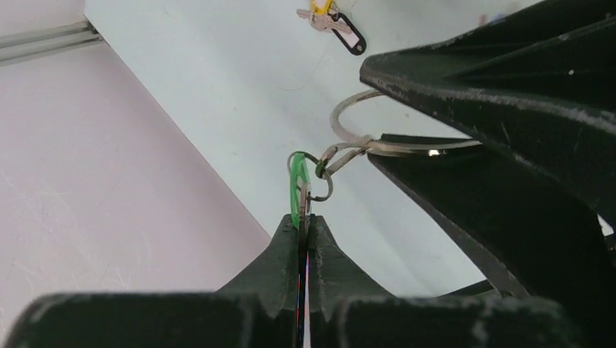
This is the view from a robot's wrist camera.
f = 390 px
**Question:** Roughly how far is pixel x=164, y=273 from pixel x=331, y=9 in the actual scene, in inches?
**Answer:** 17.9 in

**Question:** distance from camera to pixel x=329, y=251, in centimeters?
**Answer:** 10.2 cm

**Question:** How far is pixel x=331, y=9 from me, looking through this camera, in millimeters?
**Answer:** 397 mm

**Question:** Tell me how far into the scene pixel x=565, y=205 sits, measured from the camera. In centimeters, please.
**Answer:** 12.0 cm

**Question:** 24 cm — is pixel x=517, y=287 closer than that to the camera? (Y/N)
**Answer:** Y

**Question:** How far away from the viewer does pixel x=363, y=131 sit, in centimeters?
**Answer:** 44.6 cm

